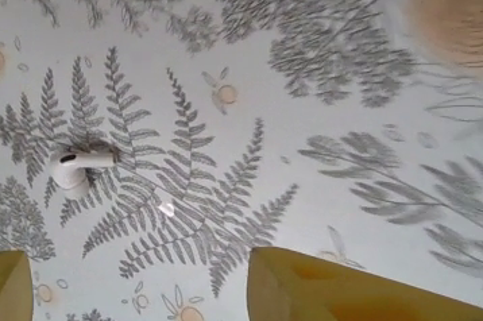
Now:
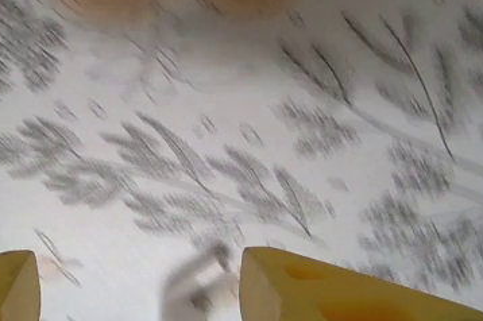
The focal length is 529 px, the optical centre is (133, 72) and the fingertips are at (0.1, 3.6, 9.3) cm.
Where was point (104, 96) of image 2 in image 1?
[438, 131]
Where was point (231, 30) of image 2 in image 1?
out of view
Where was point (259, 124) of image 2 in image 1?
out of view
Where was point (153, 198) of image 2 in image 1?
[458, 235]
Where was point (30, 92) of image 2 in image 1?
[364, 107]
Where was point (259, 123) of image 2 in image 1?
out of view
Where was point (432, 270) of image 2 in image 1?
out of view
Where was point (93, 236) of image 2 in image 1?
[383, 247]
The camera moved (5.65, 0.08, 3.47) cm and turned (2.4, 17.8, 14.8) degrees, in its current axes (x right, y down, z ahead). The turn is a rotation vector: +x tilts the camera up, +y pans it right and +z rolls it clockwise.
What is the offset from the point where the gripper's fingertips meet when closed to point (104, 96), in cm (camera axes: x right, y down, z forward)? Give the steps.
In image 1: (438, 131)
Lens distortion: small
With the camera's turn undone = (438, 131) rotated by (-2.4, -17.8, -14.8) degrees = (256, 94)
Disparity in x = 256 - 104 = 152 px
Pixels from centre = 256 - 133 = 123 px
Depth = (focal length * move right - pixels from centre * move ahead) / disparity = (529 * 5.65 - 123 * 3.47) / 152 = (2988.85 - 426.81) / 152 = 2562.04 / 152 = 16.9 cm
Right of the camera = (x - centre x) * depth / focal length = (104 - 133) * 16.9 / 529 = -0.9 cm
Down from the camera = (y - centre y) * depth / focal length = (96 - 72) * 16.9 / 529 = 0.8 cm
From the fingertips = (right, down, depth) - fingertips = (-0.9, 0.8, 16.9) - (0.1, 3.6, 9.3) = (-1.0, -2.8, 7.6) cm
Would closing now pinch that exact spot? no
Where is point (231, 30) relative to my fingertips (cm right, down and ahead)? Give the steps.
In image 1: out of view, so can't triangulate
Estimated depth ≈ 15.6 cm
Right of the camera = (x - centre x) * depth / focal length = (231 - 133) * 15.6 / 529 = 2.9 cm
Down from the camera = (y - centre y) * depth / focal length = (30 - 72) * 15.6 / 529 = -1.2 cm
From the fingertips = (right, down, depth) - fingertips = (2.9, -1.2, 15.6) - (0.1, 3.6, 9.3) = (2.8, -4.8, 6.3) cm
Would closing now pinch that exact spot? no
